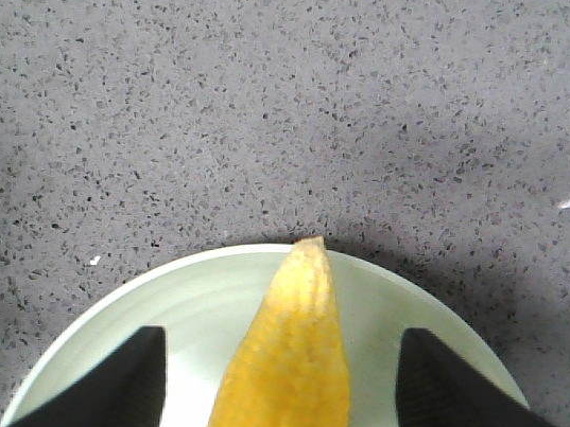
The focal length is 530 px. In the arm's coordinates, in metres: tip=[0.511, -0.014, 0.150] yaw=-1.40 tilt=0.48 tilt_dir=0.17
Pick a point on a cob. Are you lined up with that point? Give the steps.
Cob: pixel (288, 401)
Spot straight below the gripper: (284, 353)
Offset right in the picture ≈ 0.001 m
Offset up in the picture ≈ -0.011 m
Picture right, in the arm's axes = (cos(yaw), sin(yaw)) = (cos(-1.40), sin(-1.40)) = (0.170, -0.985)
Picture up, in the arm's axes = (-sin(yaw), cos(yaw)) = (0.985, 0.170)
Move = offset right × picture right + offset up × picture up = 0.001 × (0.170, -0.985) + (-0.011) × (0.985, 0.170) = (-0.011, -0.003) m
Target = tip + move = (0.511, -0.014) + (-0.011, -0.003) = (0.500, -0.017) m
Distance to move = √((-0.011)² + (-0.003)²) = 0.011 m
Lined up (within 0.02 m)? 0.011 < 0.02, so yes
